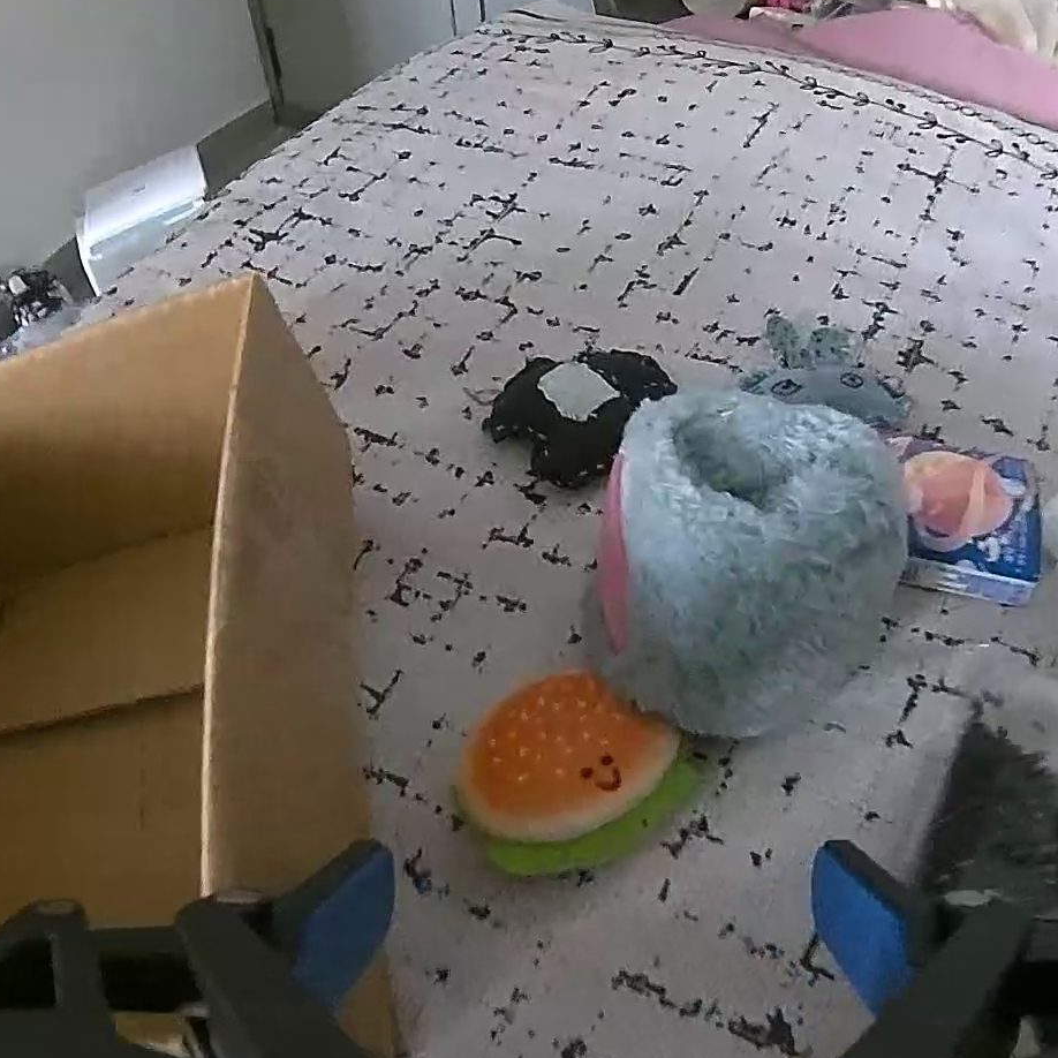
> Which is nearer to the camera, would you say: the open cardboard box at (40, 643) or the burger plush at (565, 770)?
the burger plush
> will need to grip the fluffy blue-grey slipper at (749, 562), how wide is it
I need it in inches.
~2.8 in
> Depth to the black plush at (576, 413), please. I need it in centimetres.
~27.6 cm
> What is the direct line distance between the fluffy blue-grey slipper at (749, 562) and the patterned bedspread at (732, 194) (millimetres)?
~265 mm
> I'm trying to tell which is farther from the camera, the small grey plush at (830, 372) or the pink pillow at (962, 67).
the pink pillow
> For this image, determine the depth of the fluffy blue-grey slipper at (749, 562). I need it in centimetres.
~18.5 cm
